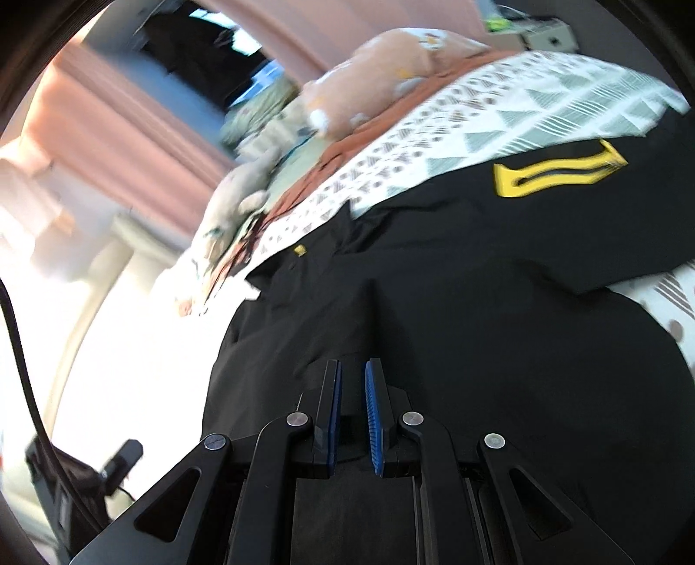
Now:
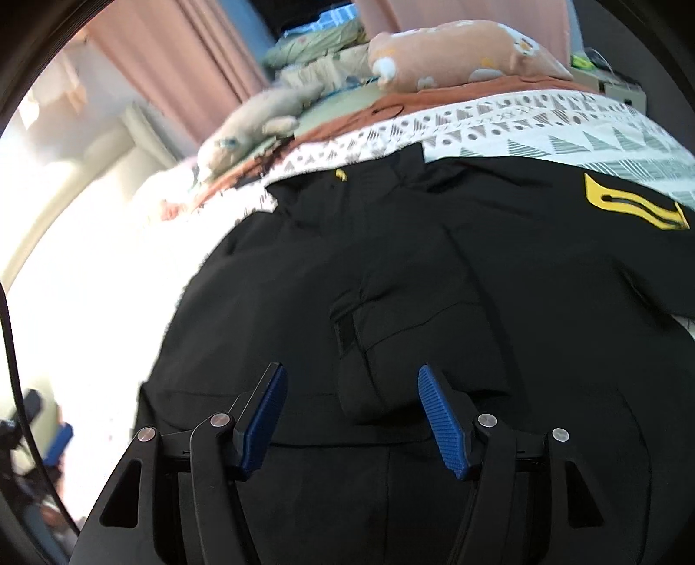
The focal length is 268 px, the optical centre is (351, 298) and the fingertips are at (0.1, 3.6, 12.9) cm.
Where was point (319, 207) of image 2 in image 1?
[286, 288]
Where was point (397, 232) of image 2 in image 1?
[336, 299]
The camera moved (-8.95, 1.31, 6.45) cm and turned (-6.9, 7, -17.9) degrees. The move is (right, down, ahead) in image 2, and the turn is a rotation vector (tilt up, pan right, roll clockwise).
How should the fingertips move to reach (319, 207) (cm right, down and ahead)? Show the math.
In image 1: (286, 288)
Lens distortion: small
Corrected for the turn = (286, 288) rotated by (6.9, -7, 17.9) degrees = (261, 229)
Disparity in x = 261 - 319 = -58 px
Pixels from centre = 261 - 351 = -90 px
Depth = (focal length · move right - pixels from centre · move ahead) / disparity = (268 · (-8.95) - (-90) · 6.45) / (-58) = (-2398.6 - (-580.5)) / (-58) = -1818.1 / (-58) = 31.3 cm
Right of the camera ≈ -4.0 cm
Down from the camera ≈ -11.2 cm
Offset = (right, down, depth) - fingertips = (-4.0, -11.2, 31.3) - (0.1, 3.6, 12.9) = (-4.1, -14.8, 18.4) cm
Between the fingers? no
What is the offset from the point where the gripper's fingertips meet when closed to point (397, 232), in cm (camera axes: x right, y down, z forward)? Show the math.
In image 1: (336, 299)
Lens distortion: small
Corrected for the turn = (336, 299) rotated by (6.9, -7, 17.9) degrees = (309, 257)
Disparity in x = 309 - 397 = -88 px
Pixels from centre = 309 - 351 = -42 px
Depth = (focal length · move right - pixels from centre · move ahead) / disparity = (268 · (-8.95) - (-42) · 6.45) / (-88) = (-2398.6 - (-270.9)) / (-88) = -2127.7 / (-88) = 24.2 cm
Right of the camera ≈ 4.2 cm
Down from the camera ≈ -6.2 cm
Offset = (right, down, depth) - fingertips = (4.2, -6.2, 24.2) - (0.1, 3.6, 12.9) = (4.1, -9.8, 11.3) cm
Between the fingers? no
